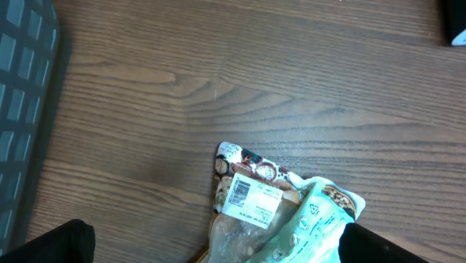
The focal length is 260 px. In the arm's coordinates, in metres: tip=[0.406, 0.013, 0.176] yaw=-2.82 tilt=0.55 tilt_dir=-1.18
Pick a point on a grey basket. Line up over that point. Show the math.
Grey basket: pixel (9, 28)
Where the gripper would land: (219, 194)
Gap right in the picture: about -0.157 m
Gap up in the picture: about 0.125 m
Picture right, in the arm's axes = (cos(yaw), sin(yaw)) = (cos(-2.82), sin(-2.82)) = (-0.949, -0.316)
Picture up, in the arm's axes = (-sin(yaw), cos(yaw)) = (0.316, -0.949)
Move = gap right * picture right + gap up * picture up = -0.157 * (-0.949, -0.316) + 0.125 * (0.316, -0.949) = (0.188, -0.069) m
New position = tip + move = (0.406, 0.013) + (0.188, -0.069) = (0.594, -0.056) m
Length of the move = sqrt(0.188^2 + (-0.069)^2) = 0.200 m
Lined up before the move (within 0.02 m)? 0.200 >= 0.02, so no
